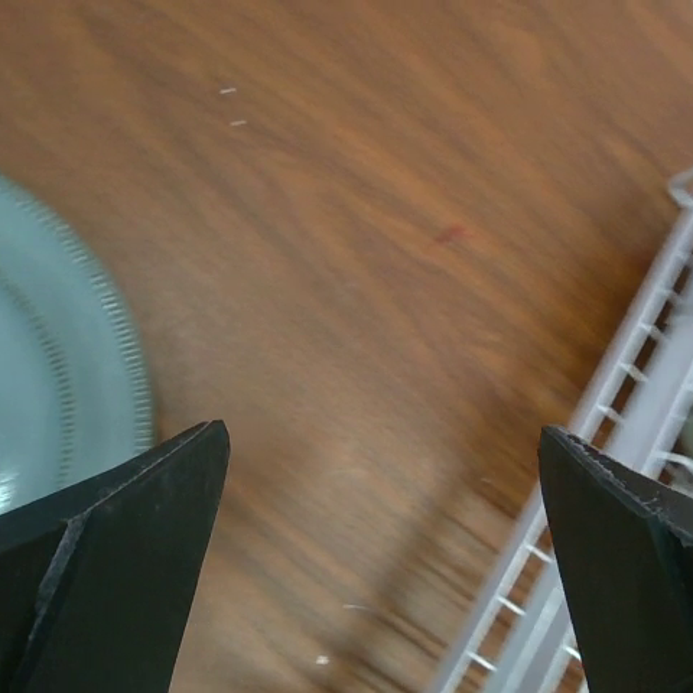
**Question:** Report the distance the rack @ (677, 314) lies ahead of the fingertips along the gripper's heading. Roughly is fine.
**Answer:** 12 cm

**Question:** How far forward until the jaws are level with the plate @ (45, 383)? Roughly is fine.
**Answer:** 5 cm

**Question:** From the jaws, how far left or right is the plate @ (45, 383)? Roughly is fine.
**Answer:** left: 13 cm

